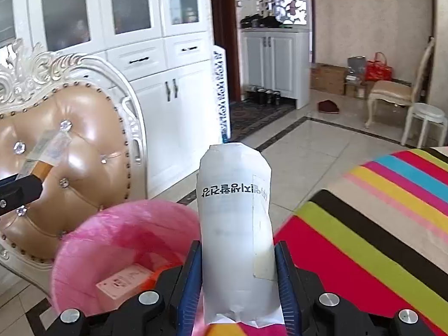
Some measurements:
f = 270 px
(1) Check whether the white plastic packet at column 233, row 179 measures more than 2 cm from side to side.
Solution: yes
(2) How far is the white plastic packet at column 233, row 179 from me, looking through this camera?
Solution: 12.5 cm
(3) Quick one: depth of the pink-lined trash bin at column 152, row 235?
Solution: 41.2 cm
